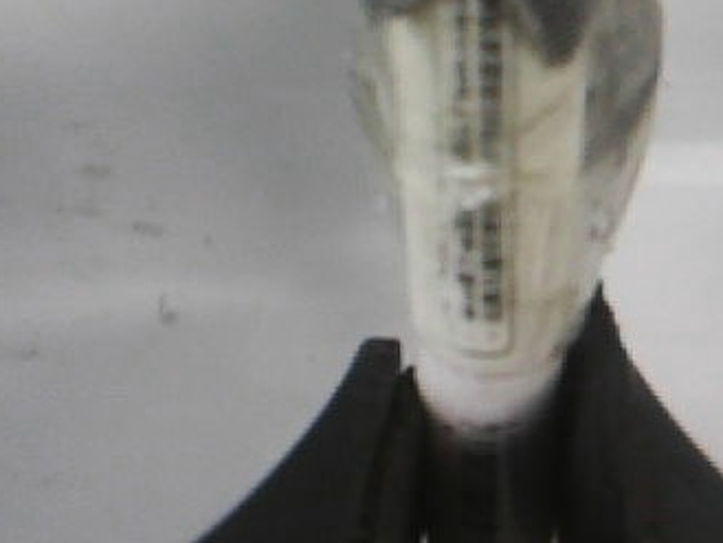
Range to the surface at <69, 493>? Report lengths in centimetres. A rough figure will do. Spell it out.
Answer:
twenty centimetres
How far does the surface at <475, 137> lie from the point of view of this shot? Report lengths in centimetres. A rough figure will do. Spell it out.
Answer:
nine centimetres
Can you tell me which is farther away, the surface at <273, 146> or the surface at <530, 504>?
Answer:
the surface at <273, 146>
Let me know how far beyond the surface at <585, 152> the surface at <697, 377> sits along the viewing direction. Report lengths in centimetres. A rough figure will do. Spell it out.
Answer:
eight centimetres
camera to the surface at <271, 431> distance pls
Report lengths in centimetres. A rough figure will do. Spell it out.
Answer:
nineteen centimetres
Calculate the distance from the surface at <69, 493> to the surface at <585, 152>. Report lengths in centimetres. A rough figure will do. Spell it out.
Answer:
fourteen centimetres
